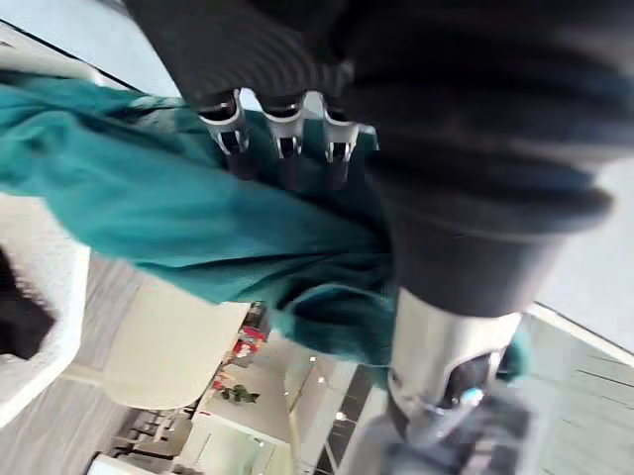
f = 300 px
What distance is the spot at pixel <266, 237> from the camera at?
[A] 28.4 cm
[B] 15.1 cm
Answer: [B]
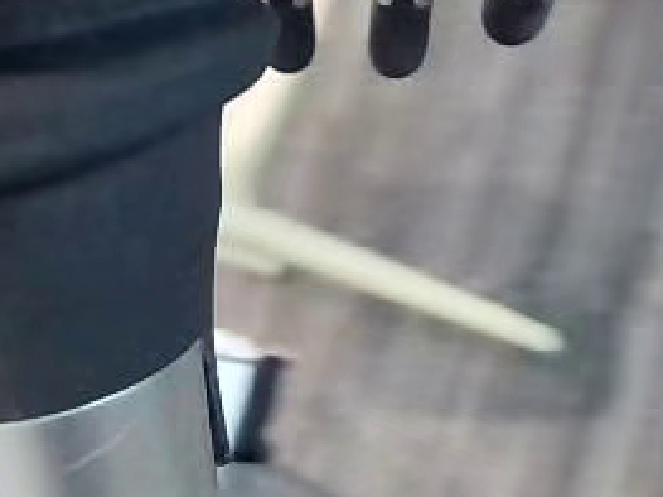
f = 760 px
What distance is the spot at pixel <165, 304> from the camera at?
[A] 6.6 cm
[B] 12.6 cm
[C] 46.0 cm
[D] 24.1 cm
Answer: [A]
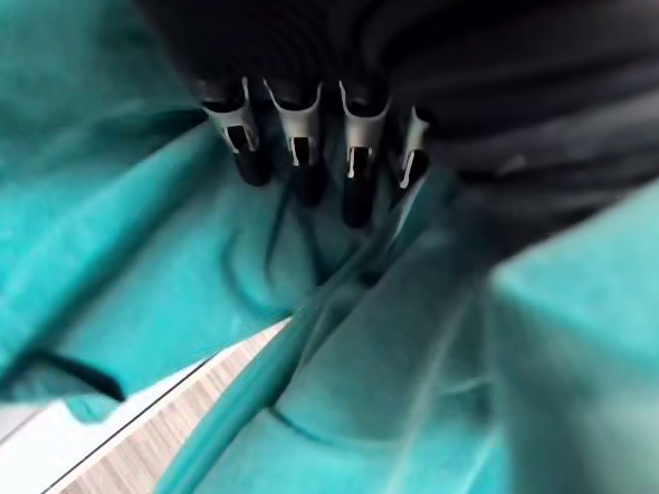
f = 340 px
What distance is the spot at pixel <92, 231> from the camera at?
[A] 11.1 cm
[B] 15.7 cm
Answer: [A]
